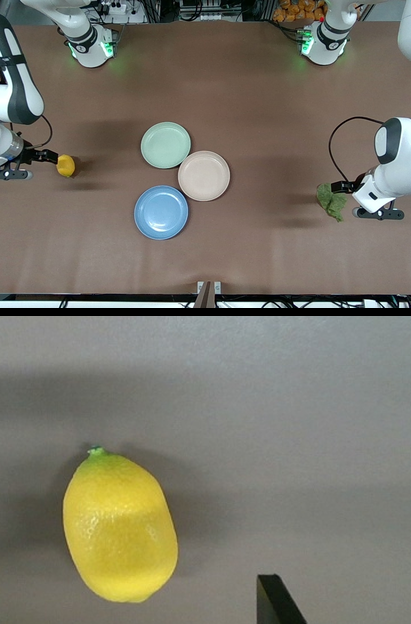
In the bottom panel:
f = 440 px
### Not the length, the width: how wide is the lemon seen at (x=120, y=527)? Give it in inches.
The lemon seen at (x=120, y=527) is roughly 2.3 inches across.

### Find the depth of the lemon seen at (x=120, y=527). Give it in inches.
In camera coordinates, the lemon seen at (x=120, y=527) has a depth of 9.0 inches.

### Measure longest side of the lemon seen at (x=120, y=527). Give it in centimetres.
The true length of the lemon seen at (x=120, y=527), not its pixel size, is 9.0 centimetres.

